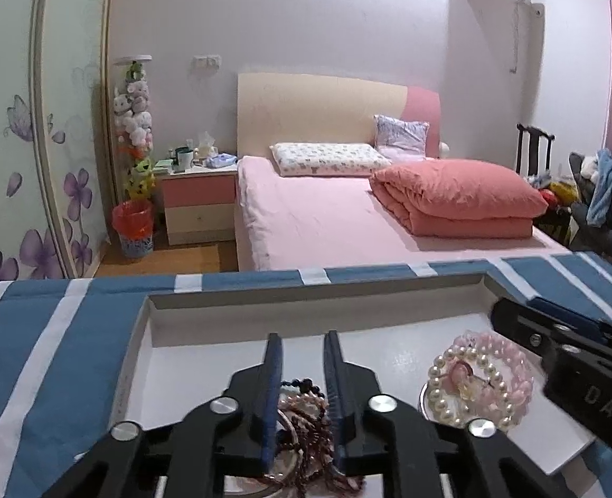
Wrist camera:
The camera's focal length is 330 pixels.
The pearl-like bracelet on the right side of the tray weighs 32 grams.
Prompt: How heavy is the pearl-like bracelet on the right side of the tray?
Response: 32 grams

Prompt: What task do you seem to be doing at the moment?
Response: I seem to be picking up or sorting beaded jewelry in a shallow white tray.

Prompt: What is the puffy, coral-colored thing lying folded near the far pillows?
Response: It is a folded quilt or comforter resting on the bed.

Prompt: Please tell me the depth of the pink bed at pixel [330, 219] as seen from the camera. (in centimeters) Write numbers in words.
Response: one hundred twenty-five centimetres

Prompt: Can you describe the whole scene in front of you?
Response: I am in a bedroom, with black gripper fingers over a white tray of beaded jewelry on a blue and white striped surface. Behind it is a pink bed with pillows and a folded coral quilt, next to a small nightstand. On the left are flower-patterned panels and a tall clear column filled with plush toys.

